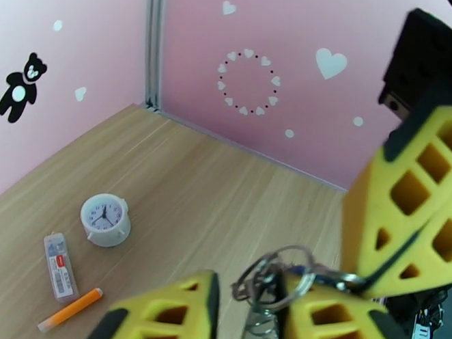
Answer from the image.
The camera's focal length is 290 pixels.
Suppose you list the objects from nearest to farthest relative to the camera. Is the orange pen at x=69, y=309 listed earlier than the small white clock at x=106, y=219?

yes

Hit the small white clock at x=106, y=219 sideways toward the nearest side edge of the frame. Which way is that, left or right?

left

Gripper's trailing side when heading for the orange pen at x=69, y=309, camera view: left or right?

right

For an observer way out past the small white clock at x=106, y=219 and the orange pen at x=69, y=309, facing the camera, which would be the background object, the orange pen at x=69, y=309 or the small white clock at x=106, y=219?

the orange pen

